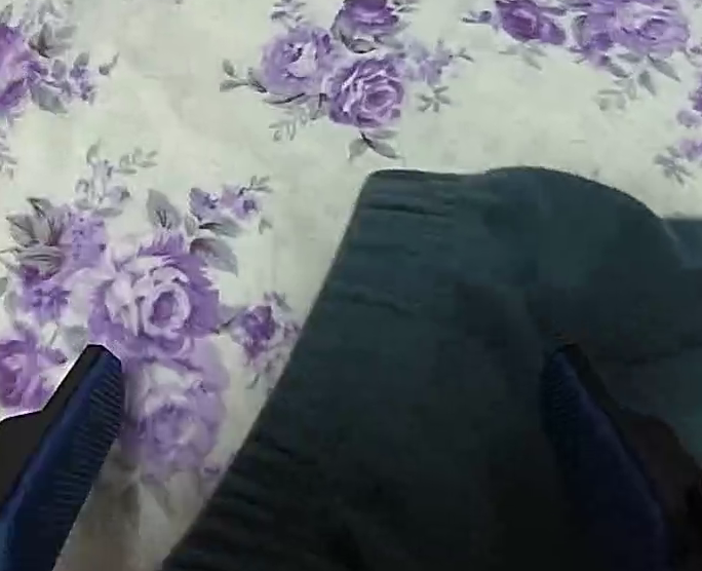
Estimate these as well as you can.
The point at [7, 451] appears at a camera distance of 0.083 m.
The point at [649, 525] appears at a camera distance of 0.074 m.
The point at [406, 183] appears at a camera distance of 0.119 m.
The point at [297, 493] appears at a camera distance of 0.107 m.
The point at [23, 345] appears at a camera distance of 0.128 m.
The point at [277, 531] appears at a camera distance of 0.105 m.
